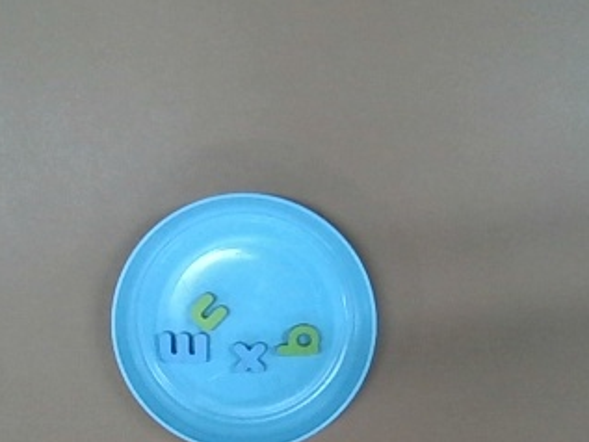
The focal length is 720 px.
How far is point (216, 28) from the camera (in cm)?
53.3
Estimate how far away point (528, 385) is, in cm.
58.4
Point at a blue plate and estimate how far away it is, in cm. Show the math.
Pixel: (246, 301)
Edges: (112, 323), (376, 323)
Apparent span = 376 − 112 = 264 px
Real span ≈ 19.9 cm
Distance = focal length × real span ÷ apparent span = 720 × 19.9 ÷ 264 = 54.3 cm
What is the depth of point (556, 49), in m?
0.544
